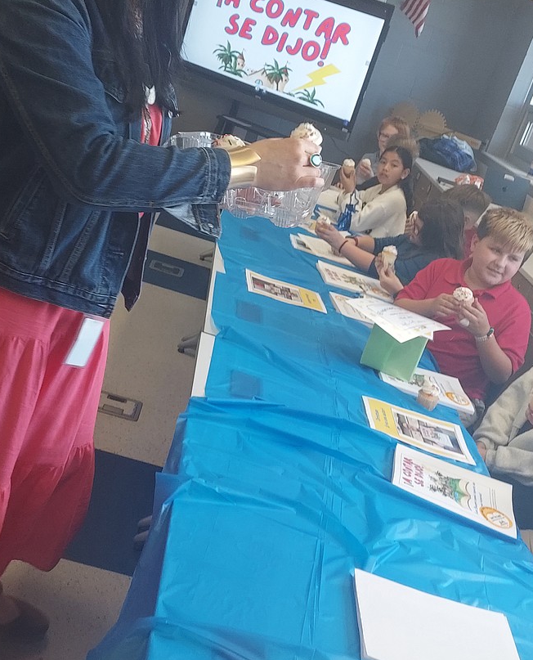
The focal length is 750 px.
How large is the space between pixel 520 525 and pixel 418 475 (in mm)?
373

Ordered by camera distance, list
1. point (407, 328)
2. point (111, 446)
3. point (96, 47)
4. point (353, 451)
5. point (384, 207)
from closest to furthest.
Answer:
1. point (96, 47)
2. point (353, 451)
3. point (407, 328)
4. point (111, 446)
5. point (384, 207)

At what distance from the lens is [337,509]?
133 cm

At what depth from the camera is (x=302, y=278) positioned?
2.67 meters

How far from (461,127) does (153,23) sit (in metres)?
5.77

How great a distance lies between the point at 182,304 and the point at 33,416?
2.64 meters

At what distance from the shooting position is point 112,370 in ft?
9.79

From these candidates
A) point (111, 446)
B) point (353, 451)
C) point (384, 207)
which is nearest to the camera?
point (353, 451)

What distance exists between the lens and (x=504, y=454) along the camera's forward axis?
74.3 inches

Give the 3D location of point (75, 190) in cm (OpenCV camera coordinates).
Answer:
(-24, -18, 94)

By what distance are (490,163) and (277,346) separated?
174 inches

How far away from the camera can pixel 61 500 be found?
1.39 meters

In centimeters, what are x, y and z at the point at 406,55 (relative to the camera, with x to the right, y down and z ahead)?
(117, -230, 625)

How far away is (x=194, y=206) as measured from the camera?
1.19m

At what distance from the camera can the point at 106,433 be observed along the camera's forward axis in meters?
2.53

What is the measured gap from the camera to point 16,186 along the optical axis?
39.8 inches

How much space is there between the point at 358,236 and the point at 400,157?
47 cm

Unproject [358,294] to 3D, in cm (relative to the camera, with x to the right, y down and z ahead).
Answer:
(33, -13, 268)

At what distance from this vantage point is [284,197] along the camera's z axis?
1662 millimetres

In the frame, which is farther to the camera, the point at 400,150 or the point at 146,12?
the point at 400,150

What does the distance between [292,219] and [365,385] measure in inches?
18.3

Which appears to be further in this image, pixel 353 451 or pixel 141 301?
pixel 141 301

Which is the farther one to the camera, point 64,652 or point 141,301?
point 141,301
